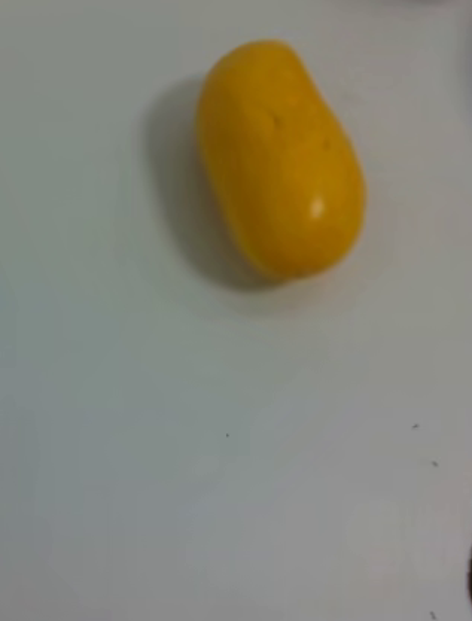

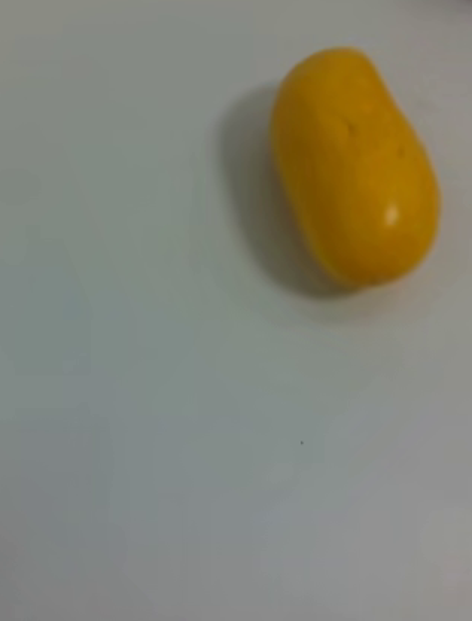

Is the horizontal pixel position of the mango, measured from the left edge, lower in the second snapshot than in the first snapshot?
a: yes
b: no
b

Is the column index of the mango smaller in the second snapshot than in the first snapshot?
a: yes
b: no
b

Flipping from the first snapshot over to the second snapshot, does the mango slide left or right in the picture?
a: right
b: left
a

